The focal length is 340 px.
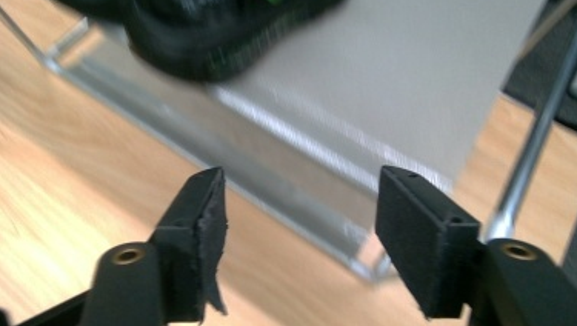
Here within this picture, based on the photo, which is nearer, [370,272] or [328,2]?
[328,2]

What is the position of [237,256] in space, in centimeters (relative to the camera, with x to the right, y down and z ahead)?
(-5.3, 9.6, 34.3)

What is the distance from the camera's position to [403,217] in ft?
0.282

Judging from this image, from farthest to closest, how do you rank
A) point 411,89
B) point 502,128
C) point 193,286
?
point 502,128
point 411,89
point 193,286

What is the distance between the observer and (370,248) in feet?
1.161

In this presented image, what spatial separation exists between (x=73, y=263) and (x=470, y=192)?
433mm

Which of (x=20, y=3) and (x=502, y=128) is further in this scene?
(x=20, y=3)

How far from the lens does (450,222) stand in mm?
71

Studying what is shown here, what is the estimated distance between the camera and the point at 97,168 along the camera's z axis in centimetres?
36.9

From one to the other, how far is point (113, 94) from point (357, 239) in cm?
33.7

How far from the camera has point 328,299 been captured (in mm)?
332

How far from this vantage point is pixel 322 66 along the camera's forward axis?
0.210m

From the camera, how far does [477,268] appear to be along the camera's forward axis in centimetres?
7.2

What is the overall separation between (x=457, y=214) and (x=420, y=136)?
12.8 cm

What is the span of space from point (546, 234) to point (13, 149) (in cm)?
60.5

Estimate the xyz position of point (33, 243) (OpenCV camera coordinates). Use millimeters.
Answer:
(-266, 84, 333)

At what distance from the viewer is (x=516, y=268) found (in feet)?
0.206

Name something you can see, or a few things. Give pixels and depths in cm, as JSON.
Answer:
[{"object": "grey shelf", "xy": [411, 76], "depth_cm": 21.1}, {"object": "blurred shoes", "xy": [203, 22], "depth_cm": 18.4}]
